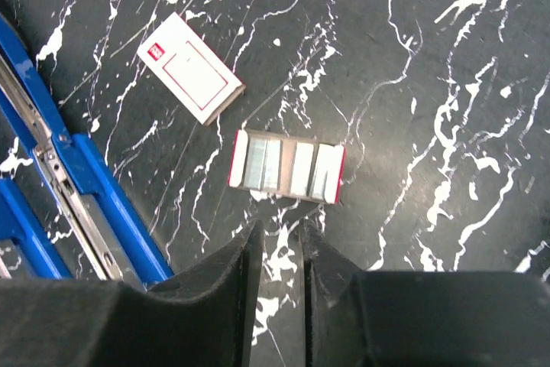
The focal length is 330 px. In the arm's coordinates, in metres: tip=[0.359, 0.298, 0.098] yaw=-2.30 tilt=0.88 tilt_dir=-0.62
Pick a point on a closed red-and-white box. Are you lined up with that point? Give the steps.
Closed red-and-white box: pixel (192, 68)
Where the gripper would land if it went straight down: (298, 212)
Offset right in the image ≈ -0.070 m
Offset up in the image ≈ 0.098 m
Image right, in the arm's axes = (cos(yaw), sin(yaw)) = (cos(-2.30), sin(-2.30)) = (-0.666, -0.746)
Image up, in the arm's axes = (-sin(yaw), cos(yaw)) = (0.746, -0.666)
Move = offset right * image right + offset up * image up = -0.070 * (-0.666, -0.746) + 0.098 * (0.746, -0.666) = (0.120, -0.013) m
Target = tip + move = (0.359, 0.298) + (0.120, -0.013) = (0.479, 0.285) m
Length of the move = sqrt(0.120^2 + (-0.013)^2) = 0.121 m
Lined up (within 0.02 m)? 0.121 >= 0.02, so no
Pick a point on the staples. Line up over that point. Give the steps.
Staples: pixel (285, 165)
Where the gripper would land if it went straight down: (298, 212)
Offset right in the image ≈ -0.008 m
Offset up in the image ≈ 0.032 m
Image right, in the arm's axes = (cos(yaw), sin(yaw)) = (cos(-2.30), sin(-2.30)) = (-0.666, -0.746)
Image up, in the arm's axes = (-sin(yaw), cos(yaw)) = (0.746, -0.666)
Move = offset right * image right + offset up * image up = -0.008 * (-0.666, -0.746) + 0.032 * (0.746, -0.666) = (0.029, -0.015) m
Target = tip + move = (0.359, 0.298) + (0.029, -0.015) = (0.388, 0.283) m
Length of the move = sqrt(0.029^2 + (-0.015)^2) = 0.033 m
Lined up before moving (within 0.02 m)? 0.033 >= 0.02, so no
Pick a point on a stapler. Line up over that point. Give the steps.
Stapler: pixel (87, 184)
Where the gripper would land if it went straight down: (298, 212)
Offset right in the image ≈ -0.142 m
Offset up in the image ≈ 0.019 m
Image right, in the arm's axes = (cos(yaw), sin(yaw)) = (cos(-2.30), sin(-2.30)) = (-0.666, -0.746)
Image up, in the arm's axes = (-sin(yaw), cos(yaw)) = (0.746, -0.666)
Move = offset right * image right + offset up * image up = -0.142 * (-0.666, -0.746) + 0.019 * (0.746, -0.666) = (0.109, 0.093) m
Target = tip + move = (0.359, 0.298) + (0.109, 0.093) = (0.468, 0.391) m
Length of the move = sqrt(0.109^2 + 0.093^2) = 0.143 m
Lined up before moving (within 0.02 m)? 0.143 >= 0.02, so no
